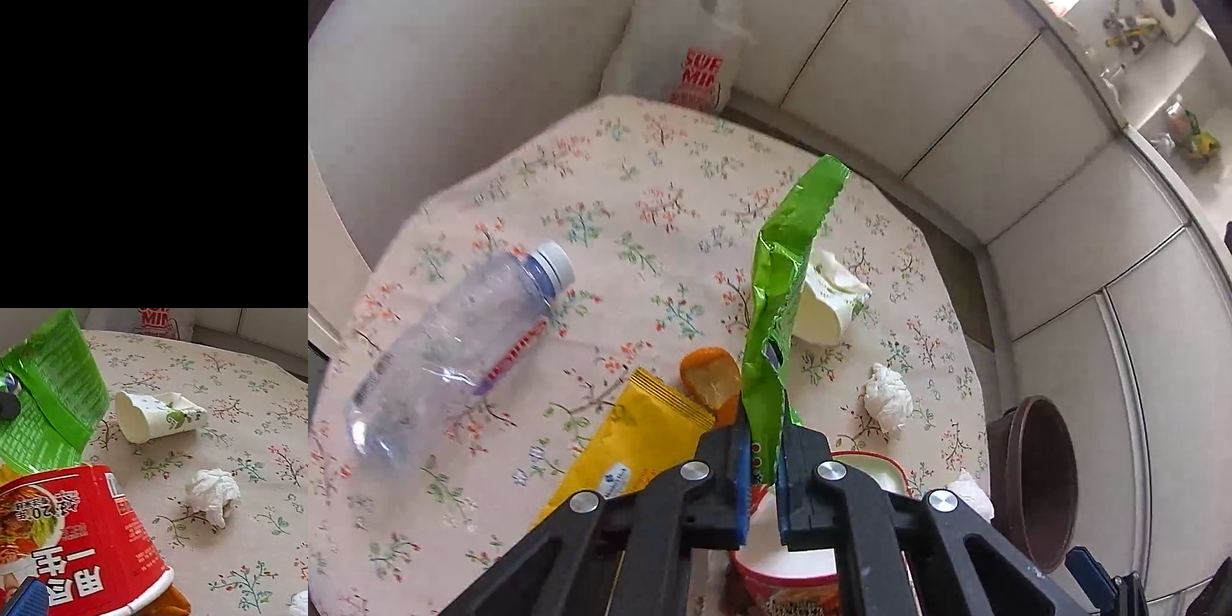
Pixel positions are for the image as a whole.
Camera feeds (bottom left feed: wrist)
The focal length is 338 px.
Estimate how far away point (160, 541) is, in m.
0.280
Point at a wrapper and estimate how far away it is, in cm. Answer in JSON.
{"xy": [50, 392], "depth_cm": 23.4}
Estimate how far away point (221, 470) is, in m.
0.320
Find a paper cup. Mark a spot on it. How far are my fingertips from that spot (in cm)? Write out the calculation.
Where the fingertips would meet: at (190, 580), depth ≈ 12.9 cm
Paper cup: at (160, 415), depth ≈ 32.7 cm
Forward = object depth − fingertip depth = 32.7 − 12.9 = 19.8 cm
Right of the fingertips ≈ -2.8 cm
Down from the fingertips ≈ -10.7 cm
Total distance = √(forward² + right² + down²) = √(19.8² + (-2.8)² + (-10.7)²) = 22.7 cm
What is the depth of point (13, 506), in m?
0.169
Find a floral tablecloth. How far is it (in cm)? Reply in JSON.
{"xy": [241, 470], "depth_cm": 34.1}
